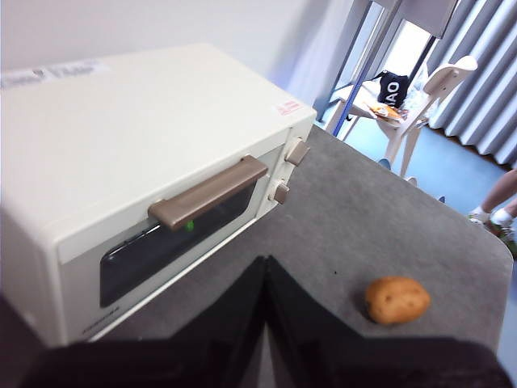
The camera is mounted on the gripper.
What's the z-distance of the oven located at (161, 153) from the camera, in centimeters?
About 32.7 centimeters.
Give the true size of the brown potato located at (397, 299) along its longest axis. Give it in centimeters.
8.7 centimeters or so.
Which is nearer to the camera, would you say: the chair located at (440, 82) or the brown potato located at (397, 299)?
The brown potato is closest.
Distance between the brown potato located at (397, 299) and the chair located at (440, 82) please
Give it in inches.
About 55.7 inches.
